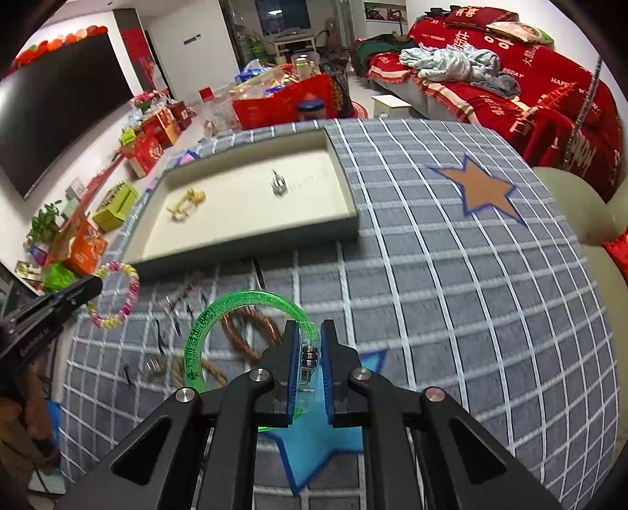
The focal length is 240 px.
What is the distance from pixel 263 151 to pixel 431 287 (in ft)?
1.026

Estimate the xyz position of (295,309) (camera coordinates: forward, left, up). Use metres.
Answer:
(0.127, 0.006, -0.022)

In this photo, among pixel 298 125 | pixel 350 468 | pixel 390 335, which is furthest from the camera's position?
pixel 298 125

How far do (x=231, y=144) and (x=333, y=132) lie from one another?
0.204 m

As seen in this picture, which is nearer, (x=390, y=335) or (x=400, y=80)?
(x=390, y=335)

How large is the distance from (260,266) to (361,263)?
3.94 inches

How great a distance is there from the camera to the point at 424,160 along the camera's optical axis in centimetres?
30.6

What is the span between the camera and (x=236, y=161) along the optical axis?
1.167 feet

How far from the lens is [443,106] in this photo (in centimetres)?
93.5

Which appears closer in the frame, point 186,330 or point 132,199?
point 186,330

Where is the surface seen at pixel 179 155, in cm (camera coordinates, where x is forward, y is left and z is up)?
(45.9, 29.5, 26.2)

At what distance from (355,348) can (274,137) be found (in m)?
0.324

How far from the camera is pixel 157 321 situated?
0.732 feet

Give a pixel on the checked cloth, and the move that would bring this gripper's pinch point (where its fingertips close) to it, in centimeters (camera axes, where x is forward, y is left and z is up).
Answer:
(451, 275), offset (7.2, -13.6, 3.0)

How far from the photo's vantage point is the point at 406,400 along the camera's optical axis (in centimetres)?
6.4

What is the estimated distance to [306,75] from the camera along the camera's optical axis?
0.864 metres

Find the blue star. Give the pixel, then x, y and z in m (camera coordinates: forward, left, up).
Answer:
(314, 443), at (0.144, -0.005, -0.130)

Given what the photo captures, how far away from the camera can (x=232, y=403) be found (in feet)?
0.199

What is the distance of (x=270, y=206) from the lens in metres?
0.286
